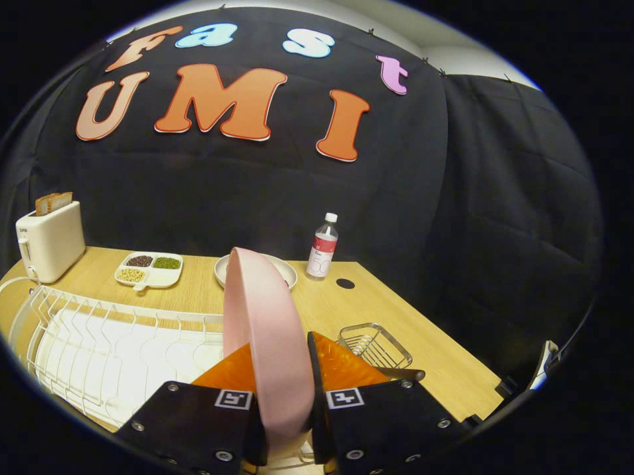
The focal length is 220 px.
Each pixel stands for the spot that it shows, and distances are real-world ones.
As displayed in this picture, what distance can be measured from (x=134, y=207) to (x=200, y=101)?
1.322 feet

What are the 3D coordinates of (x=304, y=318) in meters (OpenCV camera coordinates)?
(-0.020, 0.176, 0.382)

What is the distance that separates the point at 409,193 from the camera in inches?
30.67

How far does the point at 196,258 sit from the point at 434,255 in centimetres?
90.9

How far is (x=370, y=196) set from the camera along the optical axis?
730 mm

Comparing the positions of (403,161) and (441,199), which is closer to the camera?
(403,161)

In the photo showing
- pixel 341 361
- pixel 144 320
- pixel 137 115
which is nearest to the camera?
pixel 341 361

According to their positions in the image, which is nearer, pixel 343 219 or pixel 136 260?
pixel 136 260

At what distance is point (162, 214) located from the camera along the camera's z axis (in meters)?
0.497

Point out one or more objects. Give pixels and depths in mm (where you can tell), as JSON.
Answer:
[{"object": "pink plate", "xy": [269, 329], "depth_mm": 87}, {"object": "small wire basket", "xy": [374, 345]}, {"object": "wooden table", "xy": [426, 356], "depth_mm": 308}, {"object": "white toaster", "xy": [51, 241]}, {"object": "white wire dish rack", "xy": [110, 344]}, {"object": "white bowl", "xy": [282, 266]}]

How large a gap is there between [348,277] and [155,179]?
2.111 ft

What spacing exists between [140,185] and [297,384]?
0.656m

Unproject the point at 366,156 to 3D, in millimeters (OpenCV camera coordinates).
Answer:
(176, -315, 675)

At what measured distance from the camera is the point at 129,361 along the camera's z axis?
5.83 inches

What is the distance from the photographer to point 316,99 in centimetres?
54.6

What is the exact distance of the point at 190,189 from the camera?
508 mm

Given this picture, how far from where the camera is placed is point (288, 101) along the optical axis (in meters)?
0.519

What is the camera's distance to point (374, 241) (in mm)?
799
